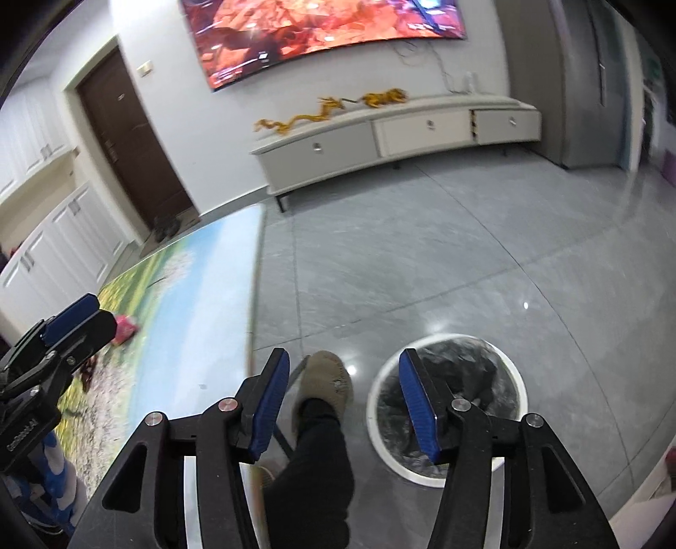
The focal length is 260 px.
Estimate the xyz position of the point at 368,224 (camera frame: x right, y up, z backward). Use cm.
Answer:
(10.9, 27.6, -112.3)

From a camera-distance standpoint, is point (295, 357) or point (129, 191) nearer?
point (295, 357)

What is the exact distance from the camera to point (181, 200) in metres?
2.021

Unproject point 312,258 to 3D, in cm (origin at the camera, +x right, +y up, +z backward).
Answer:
(-12.9, 11.6, -105.5)

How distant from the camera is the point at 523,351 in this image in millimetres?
573

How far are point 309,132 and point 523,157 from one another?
54.99 inches

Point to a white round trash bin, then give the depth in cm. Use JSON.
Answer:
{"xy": [493, 384], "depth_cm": 33.5}

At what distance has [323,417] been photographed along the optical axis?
483 millimetres

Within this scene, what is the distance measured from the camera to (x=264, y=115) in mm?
1232

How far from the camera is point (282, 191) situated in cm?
131.6

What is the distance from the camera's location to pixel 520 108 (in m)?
1.038

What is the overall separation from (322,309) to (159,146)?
7.098 feet

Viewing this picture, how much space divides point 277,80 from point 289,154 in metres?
0.503

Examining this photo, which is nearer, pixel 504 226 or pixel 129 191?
pixel 504 226

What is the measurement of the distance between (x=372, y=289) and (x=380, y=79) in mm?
1272

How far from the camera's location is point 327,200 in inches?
54.20

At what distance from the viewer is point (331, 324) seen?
807 millimetres

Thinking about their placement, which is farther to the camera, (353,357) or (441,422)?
(353,357)
